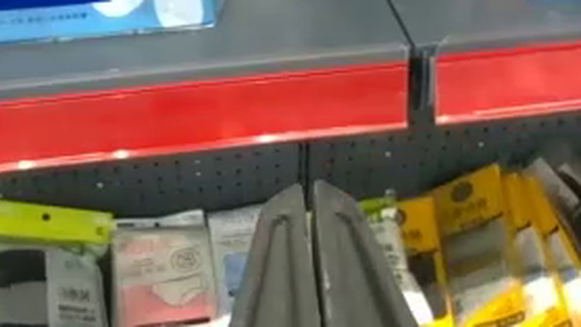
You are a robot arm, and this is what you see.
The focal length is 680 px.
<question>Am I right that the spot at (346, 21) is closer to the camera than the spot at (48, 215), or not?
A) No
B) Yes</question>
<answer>B</answer>
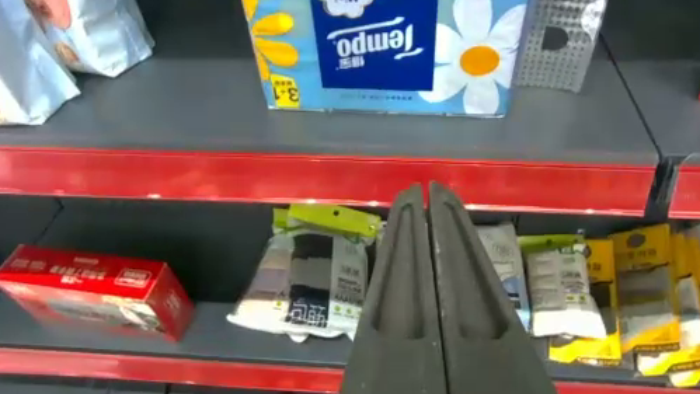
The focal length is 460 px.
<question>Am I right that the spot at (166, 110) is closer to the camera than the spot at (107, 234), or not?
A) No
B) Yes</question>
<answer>B</answer>
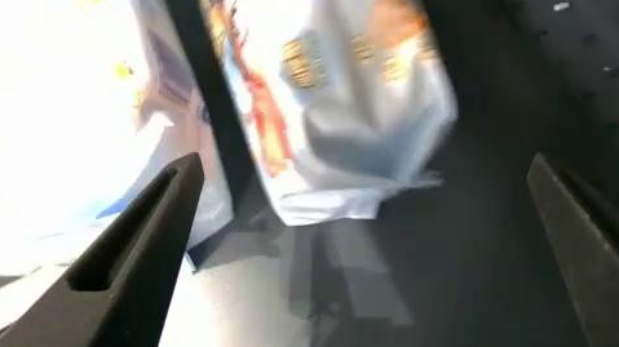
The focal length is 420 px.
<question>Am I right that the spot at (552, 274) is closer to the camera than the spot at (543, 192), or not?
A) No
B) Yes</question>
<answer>A</answer>
